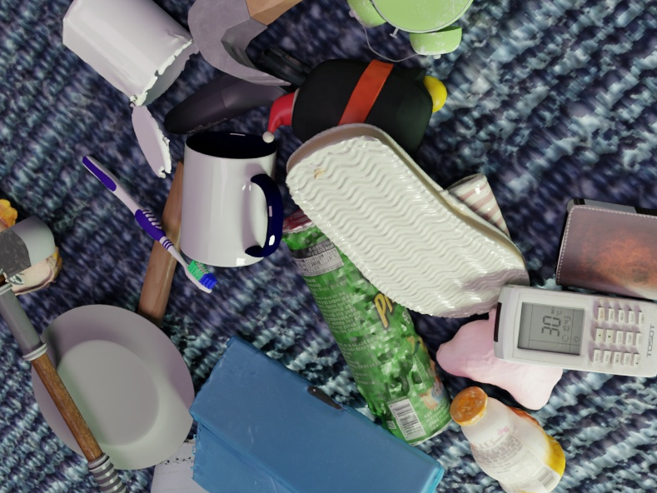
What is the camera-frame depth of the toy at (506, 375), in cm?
64.2
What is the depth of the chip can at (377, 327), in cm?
66.4
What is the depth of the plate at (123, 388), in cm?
75.9
